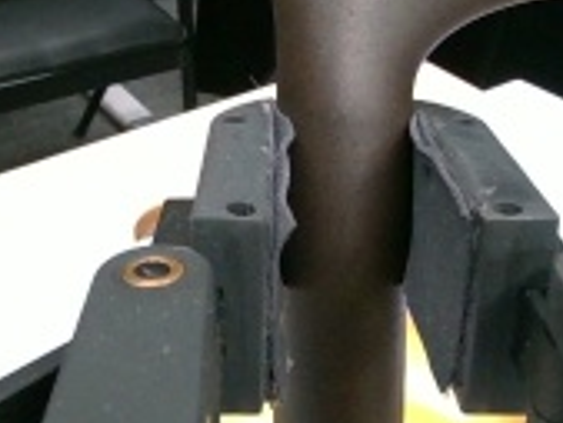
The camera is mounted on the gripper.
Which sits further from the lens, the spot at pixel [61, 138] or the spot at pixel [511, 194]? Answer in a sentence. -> It's the spot at pixel [61, 138].
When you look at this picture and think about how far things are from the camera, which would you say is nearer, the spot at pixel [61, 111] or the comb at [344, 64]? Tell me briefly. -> The comb at [344, 64], by the look of it.
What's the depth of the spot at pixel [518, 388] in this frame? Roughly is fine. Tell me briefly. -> 85 mm.
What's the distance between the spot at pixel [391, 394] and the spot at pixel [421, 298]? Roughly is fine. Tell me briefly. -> Around 19 mm.
